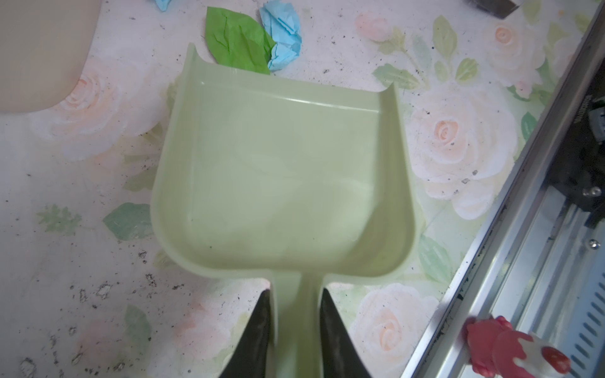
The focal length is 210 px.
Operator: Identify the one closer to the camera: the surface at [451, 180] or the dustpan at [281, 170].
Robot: The dustpan at [281, 170].
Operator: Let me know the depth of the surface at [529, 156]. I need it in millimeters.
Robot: 237 mm.
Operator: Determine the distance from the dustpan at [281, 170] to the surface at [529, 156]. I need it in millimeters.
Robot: 295 mm.
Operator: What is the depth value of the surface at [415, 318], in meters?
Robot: 0.195 m.
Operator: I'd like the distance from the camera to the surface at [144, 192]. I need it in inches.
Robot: 7.5 in.
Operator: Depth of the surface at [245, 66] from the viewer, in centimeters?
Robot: 21.3 cm.
